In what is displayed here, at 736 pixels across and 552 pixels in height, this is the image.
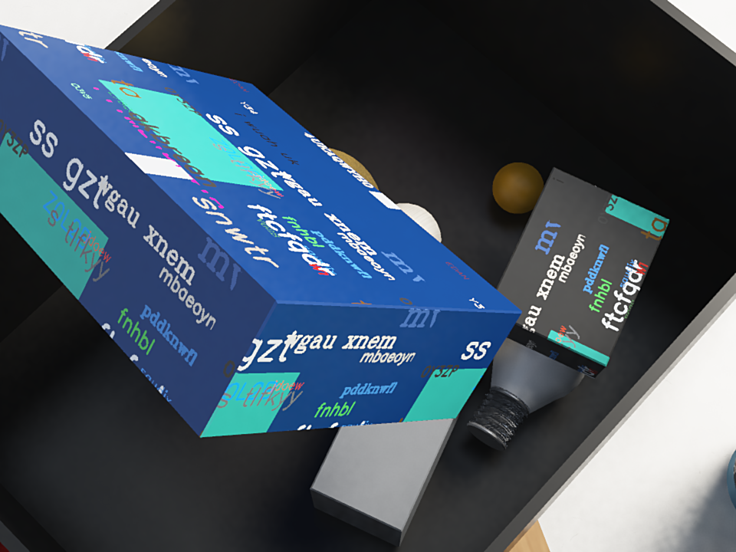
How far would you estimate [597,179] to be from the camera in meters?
0.785

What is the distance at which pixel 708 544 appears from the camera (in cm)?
71.6

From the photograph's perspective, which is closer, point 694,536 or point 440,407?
point 440,407

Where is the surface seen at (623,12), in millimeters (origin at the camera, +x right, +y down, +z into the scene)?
(131, -135, 661)

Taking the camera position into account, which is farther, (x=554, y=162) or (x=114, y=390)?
(x=554, y=162)

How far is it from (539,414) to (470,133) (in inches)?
7.11

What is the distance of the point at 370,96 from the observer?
2.637 feet

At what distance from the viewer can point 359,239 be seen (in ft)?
1.745

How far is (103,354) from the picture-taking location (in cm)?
74.8

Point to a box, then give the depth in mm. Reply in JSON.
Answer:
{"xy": [579, 271], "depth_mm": 675}

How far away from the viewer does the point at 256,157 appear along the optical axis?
1.832 feet

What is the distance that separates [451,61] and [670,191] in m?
0.159

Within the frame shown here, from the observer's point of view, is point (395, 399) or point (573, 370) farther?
point (573, 370)

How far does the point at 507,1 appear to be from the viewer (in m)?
0.741

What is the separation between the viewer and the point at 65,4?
830mm

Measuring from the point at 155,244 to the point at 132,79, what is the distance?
12.5cm

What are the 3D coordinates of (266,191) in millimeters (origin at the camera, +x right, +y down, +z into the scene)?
(-41, -34, 526)

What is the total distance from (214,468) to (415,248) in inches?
9.12
